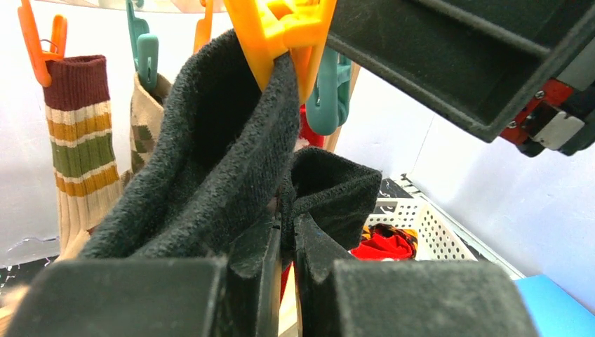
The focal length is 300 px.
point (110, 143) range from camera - 0.311 m
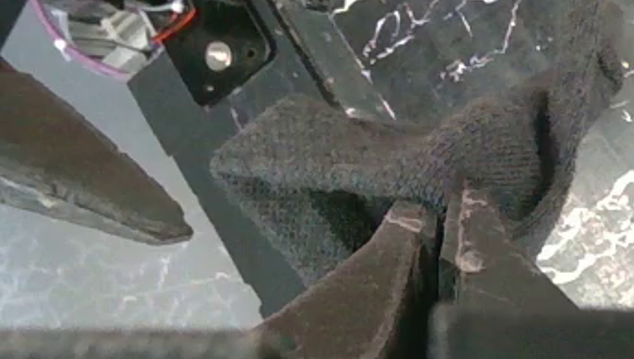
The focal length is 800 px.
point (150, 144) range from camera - 0.602 m
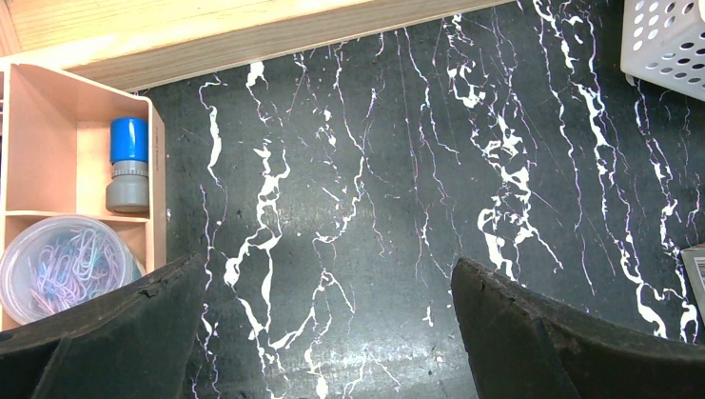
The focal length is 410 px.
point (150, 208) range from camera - 0.258 m
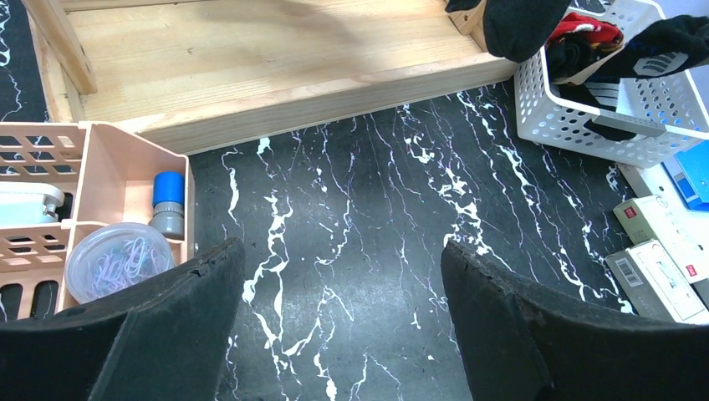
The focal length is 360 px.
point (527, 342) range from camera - 0.078 m
